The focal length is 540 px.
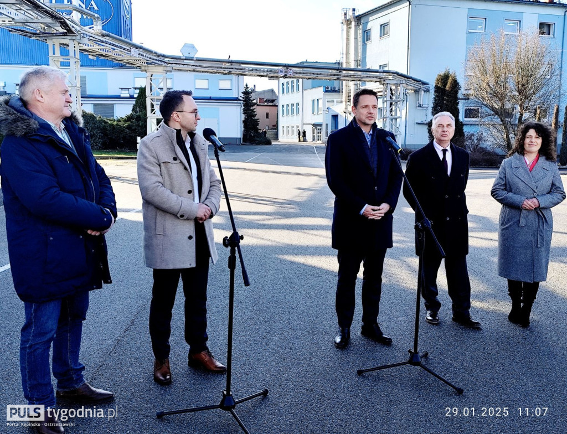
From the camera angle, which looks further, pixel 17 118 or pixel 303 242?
pixel 303 242

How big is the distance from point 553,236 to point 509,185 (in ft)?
15.6

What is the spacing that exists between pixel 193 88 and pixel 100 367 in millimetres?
52112

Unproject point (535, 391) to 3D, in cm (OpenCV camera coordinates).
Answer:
(175, 121, 375)

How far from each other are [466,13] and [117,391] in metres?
42.0

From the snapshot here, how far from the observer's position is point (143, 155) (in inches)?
149

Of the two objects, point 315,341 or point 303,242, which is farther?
point 303,242

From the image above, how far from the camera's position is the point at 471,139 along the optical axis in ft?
105

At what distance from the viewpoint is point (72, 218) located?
10.4 feet

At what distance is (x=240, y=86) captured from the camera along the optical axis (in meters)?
56.5

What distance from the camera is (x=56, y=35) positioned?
18.0 m

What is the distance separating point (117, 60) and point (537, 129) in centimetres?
2083

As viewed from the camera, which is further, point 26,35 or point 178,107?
point 26,35

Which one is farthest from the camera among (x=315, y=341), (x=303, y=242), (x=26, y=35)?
(x=26, y=35)

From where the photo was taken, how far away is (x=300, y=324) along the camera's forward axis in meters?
5.09

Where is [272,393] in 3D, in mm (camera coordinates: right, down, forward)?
(-79, 1221, 3738)

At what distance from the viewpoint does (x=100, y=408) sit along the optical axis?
3498 millimetres

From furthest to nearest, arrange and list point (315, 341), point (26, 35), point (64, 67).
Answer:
point (64, 67) → point (26, 35) → point (315, 341)

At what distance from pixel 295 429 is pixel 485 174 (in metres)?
21.7

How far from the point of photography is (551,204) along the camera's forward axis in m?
5.04

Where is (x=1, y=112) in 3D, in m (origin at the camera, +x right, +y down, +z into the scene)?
(-1.56, -0.58, 2.99)

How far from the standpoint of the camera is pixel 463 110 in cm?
3991

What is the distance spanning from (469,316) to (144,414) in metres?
3.11
